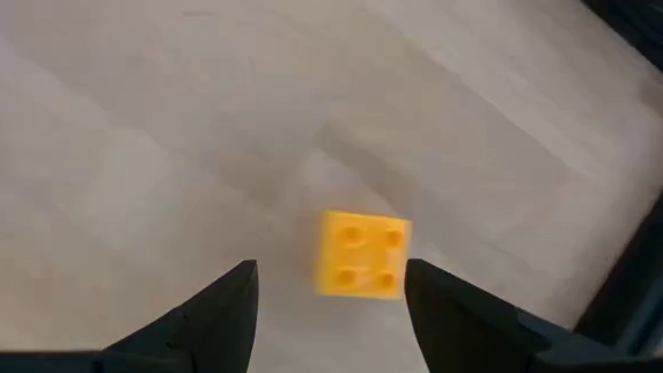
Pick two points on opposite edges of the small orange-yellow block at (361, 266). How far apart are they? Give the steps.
True size ≈ 3.0 cm
Opposite edges: (359, 296), (367, 215)
Size in pixels = √((367 − 359)² + (296 − 215)²) = 81 px
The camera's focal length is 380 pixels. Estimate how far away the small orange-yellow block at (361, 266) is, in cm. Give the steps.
Distance from the camera = focal length × true size / size in pixels = 380 × 3.0 / 81 = 14.1 cm
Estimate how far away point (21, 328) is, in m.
0.14
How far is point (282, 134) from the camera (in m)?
0.15
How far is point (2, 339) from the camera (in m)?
0.14
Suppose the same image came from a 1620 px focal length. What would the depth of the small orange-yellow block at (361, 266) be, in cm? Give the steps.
Distance from the camera = focal length × true size / size in pixels = 1620 × 3.0 / 81 = 60.0 cm
